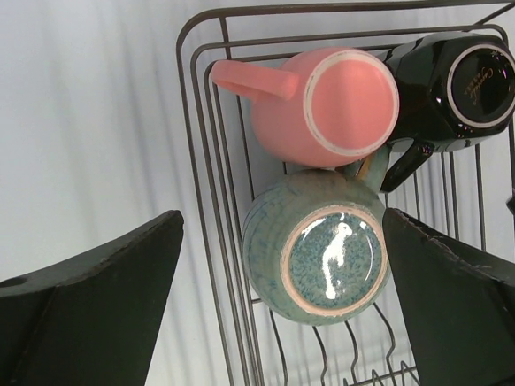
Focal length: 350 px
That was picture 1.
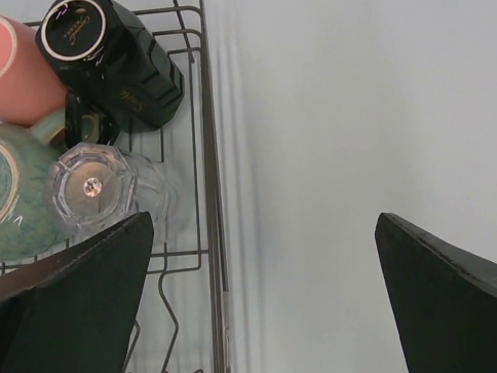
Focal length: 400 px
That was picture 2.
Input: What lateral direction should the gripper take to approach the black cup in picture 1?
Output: Right.
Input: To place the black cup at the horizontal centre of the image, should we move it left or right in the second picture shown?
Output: Right.
